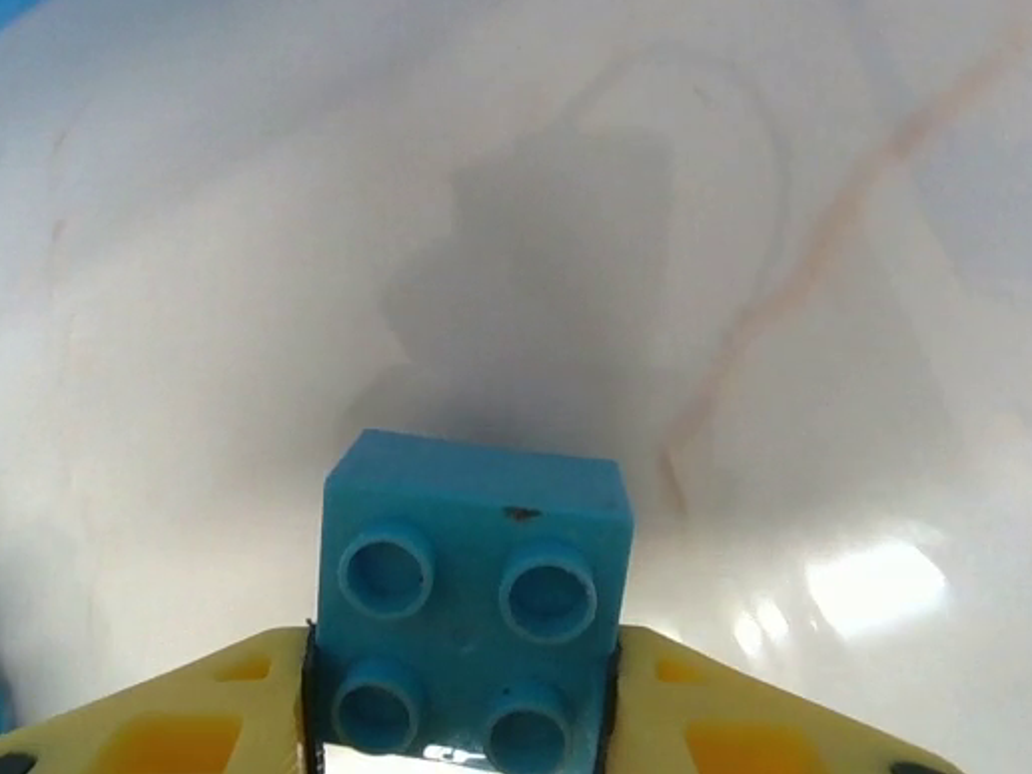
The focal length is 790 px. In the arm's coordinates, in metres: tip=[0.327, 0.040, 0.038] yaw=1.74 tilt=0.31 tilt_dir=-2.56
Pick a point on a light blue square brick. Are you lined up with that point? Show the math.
Light blue square brick: at (472, 597)
Where the gripper would land: (458, 675)
Error right in the picture ≈ 0.003 m
Error up in the picture ≈ 0.015 m
Picture right, in the arm's axes = (cos(yaw), sin(yaw)) = (cos(1.74), sin(1.74)) = (-0.168, 0.986)
Picture up, in the arm's axes = (-sin(yaw), cos(yaw)) = (-0.986, -0.168)
Move = error right * picture right + error up * picture up = 0.003 * (-0.168, 0.986) + 0.015 * (-0.986, -0.168) = (-0.015, 0.000) m
Goal = tip + move = (0.327, 0.040) + (-0.015, 0.000) = (0.312, 0.040) m
Distance to move = sqrt((-0.015)^2 + 0.000^2) = 0.015 m
Lined up (within 0.02 m)? 0.015 < 0.02, so yes
